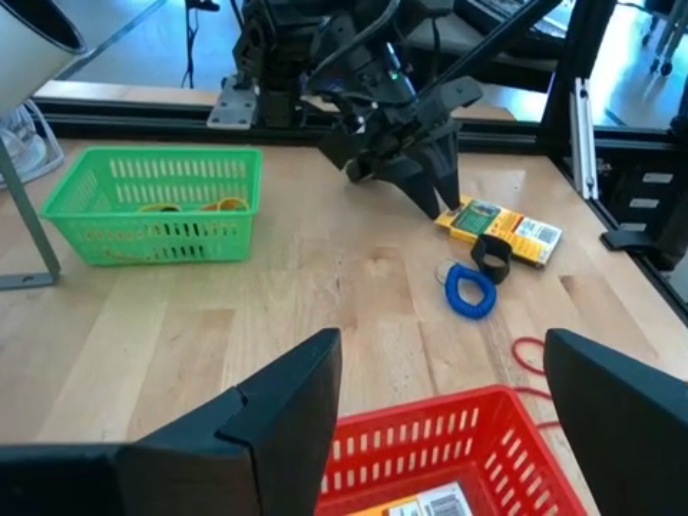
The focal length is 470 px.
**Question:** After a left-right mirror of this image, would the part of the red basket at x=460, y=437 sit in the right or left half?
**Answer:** left

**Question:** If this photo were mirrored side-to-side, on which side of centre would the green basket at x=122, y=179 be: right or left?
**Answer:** right

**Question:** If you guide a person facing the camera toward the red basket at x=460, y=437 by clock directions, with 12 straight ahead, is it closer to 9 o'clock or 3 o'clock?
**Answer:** 9 o'clock

